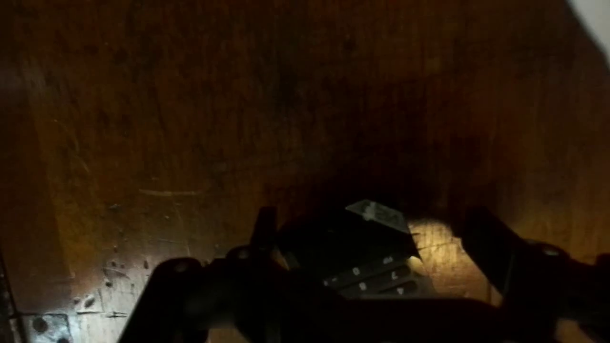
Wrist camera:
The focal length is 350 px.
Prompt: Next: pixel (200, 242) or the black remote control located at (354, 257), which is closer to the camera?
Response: black remote control located at (354, 257)

